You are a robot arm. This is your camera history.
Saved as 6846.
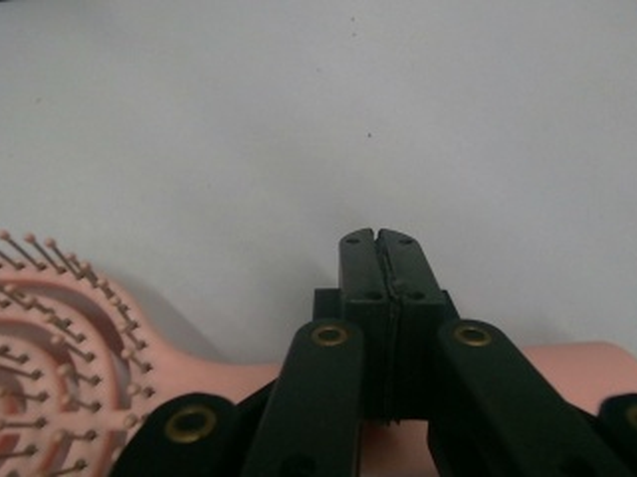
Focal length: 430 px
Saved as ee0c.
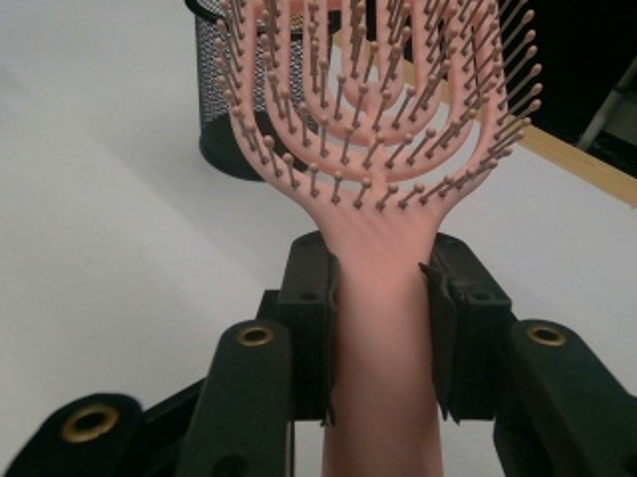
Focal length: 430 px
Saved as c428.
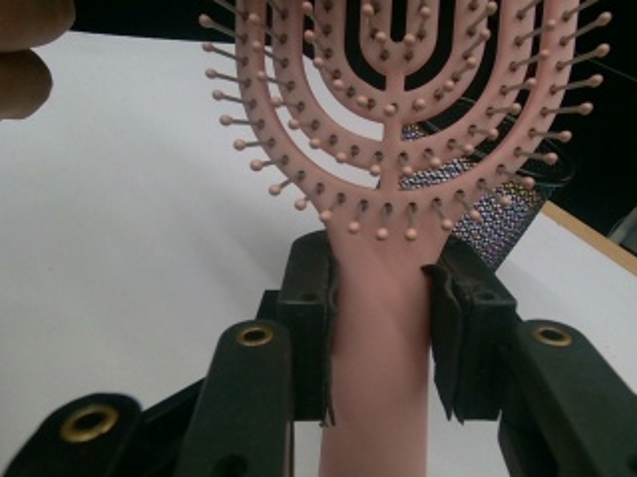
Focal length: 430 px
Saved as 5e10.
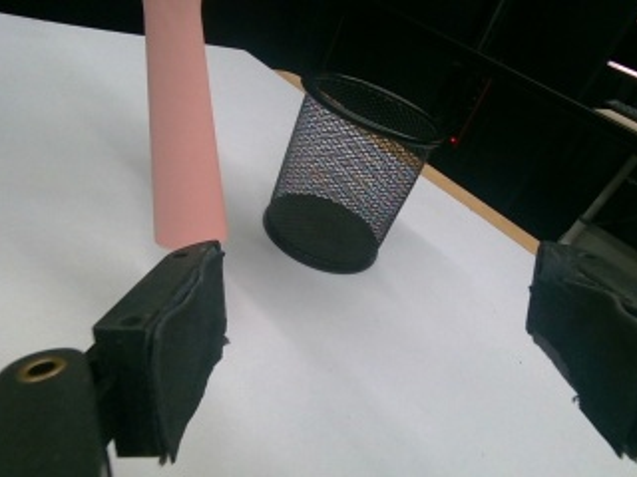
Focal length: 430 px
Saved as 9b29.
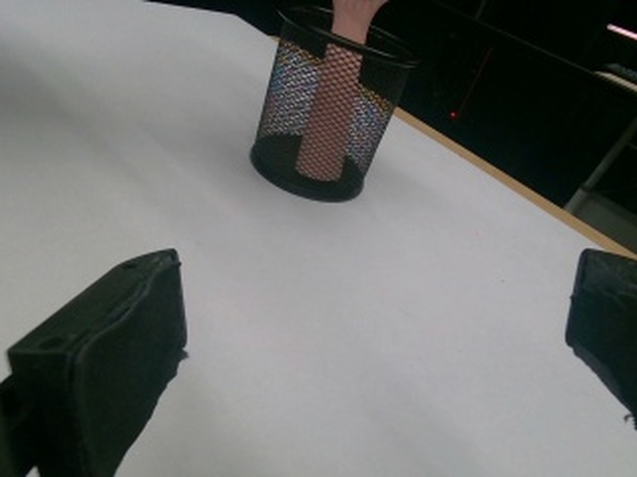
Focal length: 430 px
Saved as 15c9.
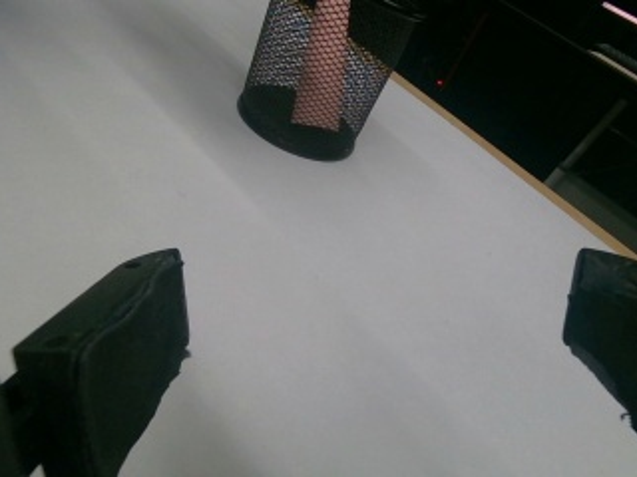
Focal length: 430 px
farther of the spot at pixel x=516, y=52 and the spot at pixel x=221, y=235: The spot at pixel x=516, y=52
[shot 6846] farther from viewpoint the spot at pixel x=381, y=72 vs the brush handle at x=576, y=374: The spot at pixel x=381, y=72
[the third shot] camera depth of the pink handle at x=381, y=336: 87 mm
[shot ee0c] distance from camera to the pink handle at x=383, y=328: 87 mm
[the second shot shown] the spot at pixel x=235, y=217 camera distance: 263 mm
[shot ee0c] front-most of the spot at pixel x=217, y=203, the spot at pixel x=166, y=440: The spot at pixel x=166, y=440
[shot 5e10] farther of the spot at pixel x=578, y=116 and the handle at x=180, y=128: The spot at pixel x=578, y=116
